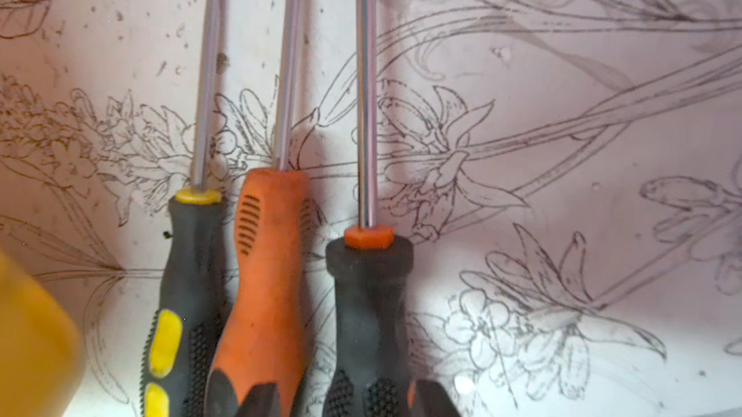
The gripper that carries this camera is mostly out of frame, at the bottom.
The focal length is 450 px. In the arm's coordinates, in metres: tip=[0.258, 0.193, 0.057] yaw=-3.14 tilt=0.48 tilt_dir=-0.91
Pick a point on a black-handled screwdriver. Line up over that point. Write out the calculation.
Black-handled screwdriver: at (365, 288)
Spot straight below the gripper: (376, 350)
Error right in the picture: about -0.003 m
Error up in the picture: about 0.015 m
Picture right, in the arm's axes = (cos(yaw), sin(yaw)) = (cos(-3.14), sin(-3.14)) = (-1.000, -0.002)
Picture up, in the arm's axes = (-sin(yaw), cos(yaw)) = (0.002, -1.000)
Move = error right * picture right + error up * picture up = -0.003 * (-1.000, -0.002) + 0.015 * (0.002, -1.000) = (0.003, -0.015) m
New position = tip + move = (0.258, 0.193) + (0.003, -0.015) = (0.261, 0.178) m
Distance to move = sqrt(0.003^2 + (-0.015)^2) = 0.015 m
Lined up to begin with (within 0.02 m)? 0.015 < 0.02, so yes
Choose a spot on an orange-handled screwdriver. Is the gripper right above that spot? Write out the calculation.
Orange-handled screwdriver: at (268, 288)
Spot straight below the gripper: (376, 350)
Error right in the picture: about -0.032 m
Error up in the picture: about 0.011 m
Picture right, in the arm's axes = (cos(yaw), sin(yaw)) = (cos(-3.14), sin(-3.14)) = (-1.000, -0.002)
Picture up, in the arm's axes = (-sin(yaw), cos(yaw)) = (0.002, -1.000)
Move = error right * picture right + error up * picture up = -0.032 * (-1.000, -0.002) + 0.011 * (0.002, -1.000) = (0.032, -0.011) m
New position = tip + move = (0.258, 0.193) + (0.032, -0.011) = (0.290, 0.182) m
Distance to move = sqrt(0.032^2 + (-0.011)^2) = 0.034 m
Lined up (within 0.02 m)? 0.034 >= 0.02, so no
